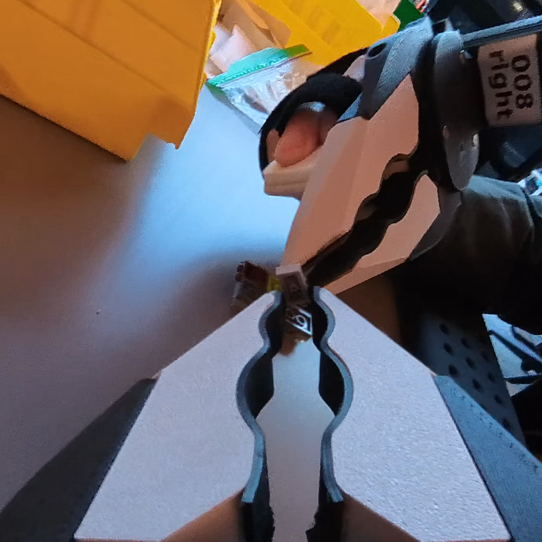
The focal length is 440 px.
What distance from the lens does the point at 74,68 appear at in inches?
9.25

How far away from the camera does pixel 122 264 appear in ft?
0.711

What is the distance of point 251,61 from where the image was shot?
0.463 meters

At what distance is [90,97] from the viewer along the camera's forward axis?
0.801 ft

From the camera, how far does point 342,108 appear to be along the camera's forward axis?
0.191m

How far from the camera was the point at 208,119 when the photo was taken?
37.1 centimetres

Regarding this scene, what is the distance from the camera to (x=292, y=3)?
53.8cm

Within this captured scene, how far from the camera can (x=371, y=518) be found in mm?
61

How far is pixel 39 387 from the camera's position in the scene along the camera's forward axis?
6.13 inches
